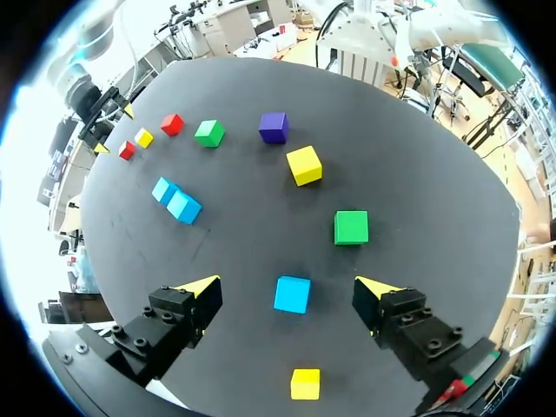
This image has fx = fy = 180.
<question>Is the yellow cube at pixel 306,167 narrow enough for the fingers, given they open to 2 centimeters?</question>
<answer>No</answer>
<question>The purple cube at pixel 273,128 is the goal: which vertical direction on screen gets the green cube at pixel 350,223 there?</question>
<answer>Up</answer>
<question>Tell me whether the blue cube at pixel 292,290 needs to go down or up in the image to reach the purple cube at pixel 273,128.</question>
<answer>Up</answer>
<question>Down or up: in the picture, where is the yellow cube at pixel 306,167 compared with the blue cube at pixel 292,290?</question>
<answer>Up</answer>
